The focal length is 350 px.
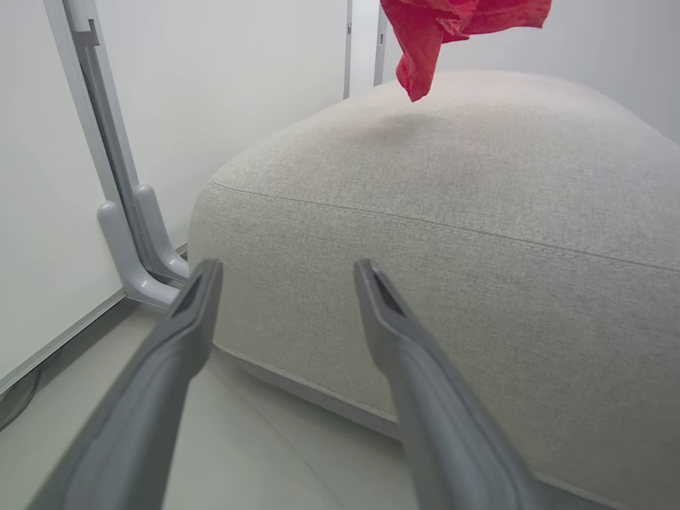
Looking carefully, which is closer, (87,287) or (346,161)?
(346,161)

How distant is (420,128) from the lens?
409mm

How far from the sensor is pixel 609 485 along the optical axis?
0.998ft

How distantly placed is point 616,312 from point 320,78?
3.773 feet

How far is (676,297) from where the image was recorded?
239 millimetres

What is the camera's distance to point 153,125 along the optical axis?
57.9 cm

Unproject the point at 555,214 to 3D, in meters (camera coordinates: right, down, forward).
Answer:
(0.160, -0.030, 0.273)

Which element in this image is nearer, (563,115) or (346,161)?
(346,161)

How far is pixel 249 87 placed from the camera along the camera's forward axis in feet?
2.669

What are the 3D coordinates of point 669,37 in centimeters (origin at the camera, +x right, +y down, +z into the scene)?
(85.2, -56.4, 91.9)

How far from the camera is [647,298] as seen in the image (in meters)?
0.243

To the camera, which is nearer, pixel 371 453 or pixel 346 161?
pixel 346 161

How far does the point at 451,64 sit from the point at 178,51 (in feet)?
3.133

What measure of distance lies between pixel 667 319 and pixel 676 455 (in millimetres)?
113

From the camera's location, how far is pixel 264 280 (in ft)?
1.143

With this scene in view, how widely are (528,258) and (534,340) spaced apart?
60 mm

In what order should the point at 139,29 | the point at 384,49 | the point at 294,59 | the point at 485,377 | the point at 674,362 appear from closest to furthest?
the point at 674,362
the point at 485,377
the point at 139,29
the point at 294,59
the point at 384,49

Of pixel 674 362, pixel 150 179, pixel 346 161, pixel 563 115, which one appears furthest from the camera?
pixel 150 179

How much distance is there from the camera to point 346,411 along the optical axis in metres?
0.425

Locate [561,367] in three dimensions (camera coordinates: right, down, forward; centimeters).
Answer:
(16.0, 8.2, 26.9)

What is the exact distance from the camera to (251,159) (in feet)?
1.274

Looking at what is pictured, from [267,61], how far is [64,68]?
53.4cm

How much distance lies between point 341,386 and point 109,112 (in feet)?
1.740
